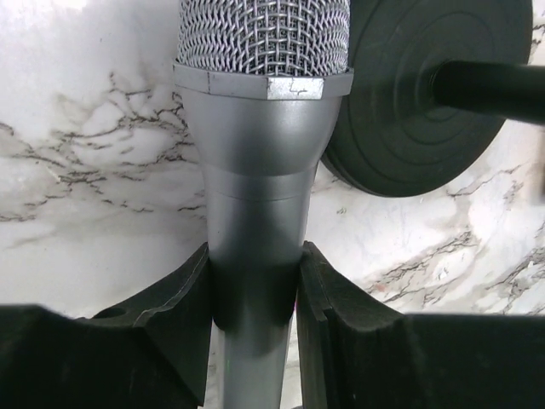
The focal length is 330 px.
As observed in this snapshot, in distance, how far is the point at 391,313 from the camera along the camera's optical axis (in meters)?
0.074

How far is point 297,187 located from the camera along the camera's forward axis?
0.320 ft

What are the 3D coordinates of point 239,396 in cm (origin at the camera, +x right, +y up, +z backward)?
(-1.5, -7.9, -14.0)

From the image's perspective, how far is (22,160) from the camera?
113 mm

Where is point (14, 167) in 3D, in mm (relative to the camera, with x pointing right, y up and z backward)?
(-89, 14, -113)

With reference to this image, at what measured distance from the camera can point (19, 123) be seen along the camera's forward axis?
108mm

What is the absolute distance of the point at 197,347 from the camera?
0.307 ft

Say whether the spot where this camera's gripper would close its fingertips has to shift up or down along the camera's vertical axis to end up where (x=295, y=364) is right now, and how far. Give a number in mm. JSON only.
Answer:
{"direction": "down", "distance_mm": 79}

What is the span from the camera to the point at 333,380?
64 mm

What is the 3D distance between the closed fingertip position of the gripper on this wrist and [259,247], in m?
0.047

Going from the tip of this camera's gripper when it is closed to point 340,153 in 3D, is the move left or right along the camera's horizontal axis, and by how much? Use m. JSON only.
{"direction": "right", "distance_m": 0.034}

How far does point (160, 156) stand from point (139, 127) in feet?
0.043

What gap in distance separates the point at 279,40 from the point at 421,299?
0.208 m

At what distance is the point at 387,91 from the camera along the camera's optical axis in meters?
0.132

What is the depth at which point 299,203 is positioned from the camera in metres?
0.102

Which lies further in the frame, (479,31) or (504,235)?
(504,235)

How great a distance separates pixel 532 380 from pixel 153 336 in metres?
0.053

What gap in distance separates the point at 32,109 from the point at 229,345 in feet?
0.350

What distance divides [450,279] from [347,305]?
0.606ft

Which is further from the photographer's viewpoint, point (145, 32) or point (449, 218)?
point (449, 218)

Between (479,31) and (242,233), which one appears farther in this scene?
(479,31)

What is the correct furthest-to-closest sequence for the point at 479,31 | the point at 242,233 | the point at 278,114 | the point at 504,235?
the point at 504,235, the point at 479,31, the point at 242,233, the point at 278,114

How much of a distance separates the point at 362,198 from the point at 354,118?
49 mm

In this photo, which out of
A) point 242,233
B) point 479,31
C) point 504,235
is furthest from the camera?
point 504,235

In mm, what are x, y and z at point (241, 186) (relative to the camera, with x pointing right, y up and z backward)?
(-9, 6, -93)

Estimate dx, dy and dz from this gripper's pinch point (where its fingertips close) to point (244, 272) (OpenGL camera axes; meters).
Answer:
(-0.003, -0.002, 0.041)

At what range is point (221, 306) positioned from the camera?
0.120 m
